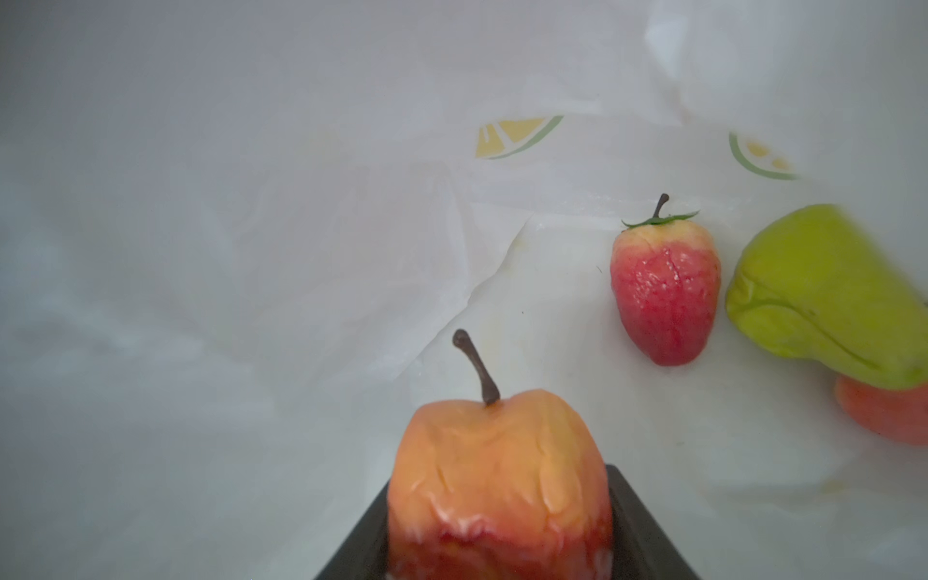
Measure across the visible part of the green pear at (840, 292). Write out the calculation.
Real size ≈ 5.7 cm
Edge pixels: (819, 361), (861, 230)
Apparent size = √((861 - 819)² + (361 - 230)²) = 138 px
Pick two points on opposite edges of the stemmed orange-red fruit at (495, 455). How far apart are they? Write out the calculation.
Real size ≈ 4.9 cm
Edge pixels: (397, 455), (600, 455)
Apparent size = 600 - 397 = 203 px
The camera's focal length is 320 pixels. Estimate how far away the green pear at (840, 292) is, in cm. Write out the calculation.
Distance from the camera = focal length × real size / apparent size = 320 × 5.7 / 138 = 13.2 cm
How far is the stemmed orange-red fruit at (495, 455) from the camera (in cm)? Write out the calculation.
Distance from the camera = focal length × real size / apparent size = 320 × 4.9 / 203 = 7.7 cm
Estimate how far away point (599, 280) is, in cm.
21.5
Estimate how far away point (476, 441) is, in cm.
7.6
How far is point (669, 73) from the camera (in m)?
0.27
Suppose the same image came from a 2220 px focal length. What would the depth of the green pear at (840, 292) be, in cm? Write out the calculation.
Distance from the camera = focal length × real size / apparent size = 2220 × 5.7 / 138 = 91.7 cm
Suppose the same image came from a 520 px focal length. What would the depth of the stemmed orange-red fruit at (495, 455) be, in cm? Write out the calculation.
Distance from the camera = focal length × real size / apparent size = 520 × 4.9 / 203 = 12.6 cm
